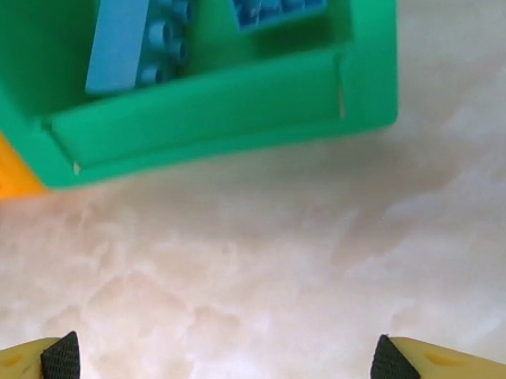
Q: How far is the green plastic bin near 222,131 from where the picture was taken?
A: Roughly 137 mm.
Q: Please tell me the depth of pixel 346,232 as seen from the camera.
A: Roughly 161 mm.
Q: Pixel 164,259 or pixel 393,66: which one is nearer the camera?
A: Pixel 393,66.
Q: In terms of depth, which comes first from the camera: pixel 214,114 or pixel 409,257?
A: Pixel 214,114.
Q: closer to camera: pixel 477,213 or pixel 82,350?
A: Pixel 477,213.
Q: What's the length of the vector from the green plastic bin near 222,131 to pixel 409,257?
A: Roughly 78 mm.
